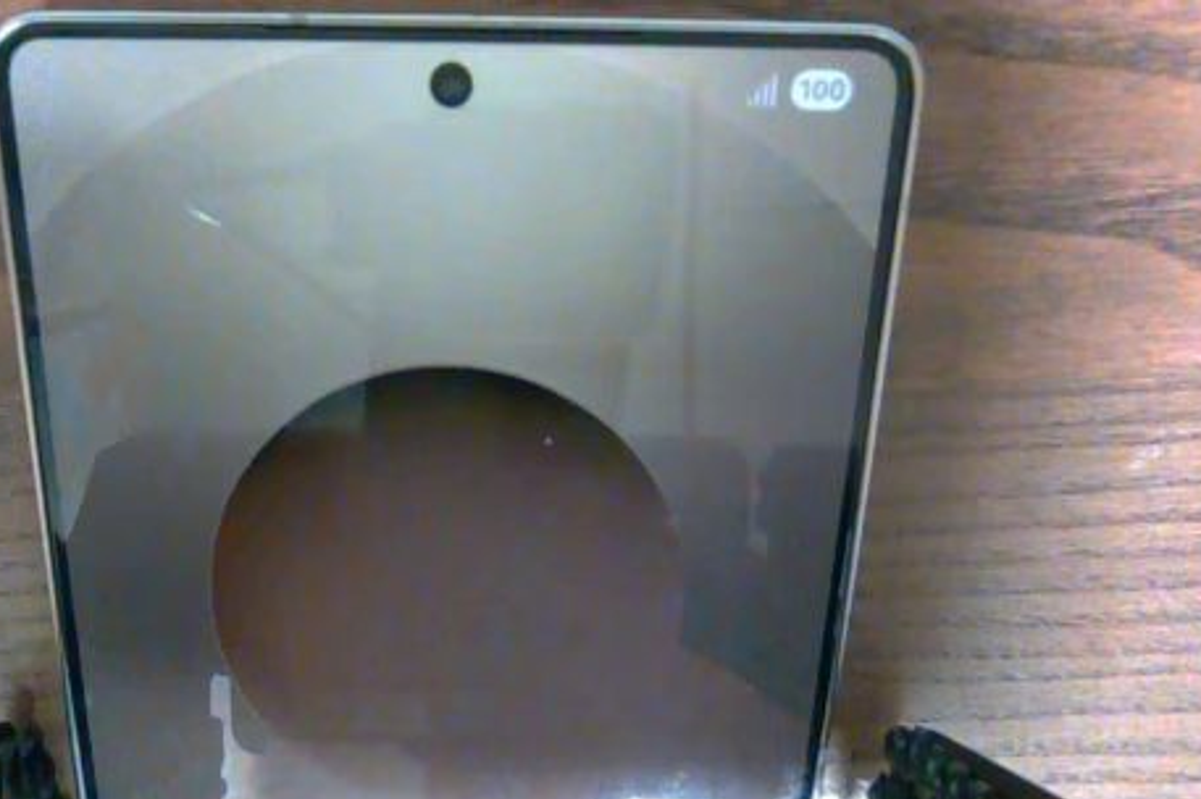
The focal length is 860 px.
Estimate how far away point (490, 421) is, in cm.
8.1
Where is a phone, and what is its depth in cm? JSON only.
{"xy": [453, 264], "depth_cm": 7.5}
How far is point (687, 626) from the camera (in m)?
0.088
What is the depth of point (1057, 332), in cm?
8.5
